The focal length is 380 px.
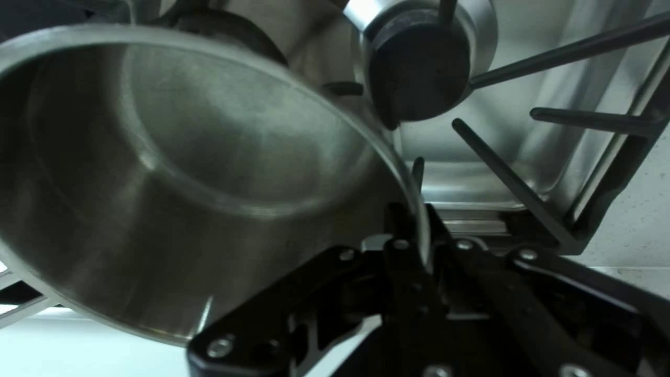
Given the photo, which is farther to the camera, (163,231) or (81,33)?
(163,231)

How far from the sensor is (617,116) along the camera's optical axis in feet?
0.740

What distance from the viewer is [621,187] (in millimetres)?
259

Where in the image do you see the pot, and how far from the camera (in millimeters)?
(235, 152), 223 millimeters

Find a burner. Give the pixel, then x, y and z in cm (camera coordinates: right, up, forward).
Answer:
(419, 67), at (5.3, 7.9, 24.9)

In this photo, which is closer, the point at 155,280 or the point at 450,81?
the point at 155,280

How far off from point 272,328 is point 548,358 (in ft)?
0.191

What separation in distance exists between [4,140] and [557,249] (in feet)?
1.131

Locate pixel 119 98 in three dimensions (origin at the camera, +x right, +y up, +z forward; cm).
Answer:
(-10.9, 4.5, 19.2)

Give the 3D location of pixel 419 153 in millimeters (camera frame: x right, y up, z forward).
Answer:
(69, 31, 325)

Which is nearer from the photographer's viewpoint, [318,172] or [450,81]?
[318,172]

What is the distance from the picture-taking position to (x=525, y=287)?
9.9 centimetres

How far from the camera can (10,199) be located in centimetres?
16.3

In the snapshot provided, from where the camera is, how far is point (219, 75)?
0.632 ft

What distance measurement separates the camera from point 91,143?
19.2 cm

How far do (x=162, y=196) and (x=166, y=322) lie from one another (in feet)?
0.230

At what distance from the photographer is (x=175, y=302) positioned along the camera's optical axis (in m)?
0.208

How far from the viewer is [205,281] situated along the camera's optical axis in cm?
21.8

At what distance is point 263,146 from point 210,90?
4.1 cm
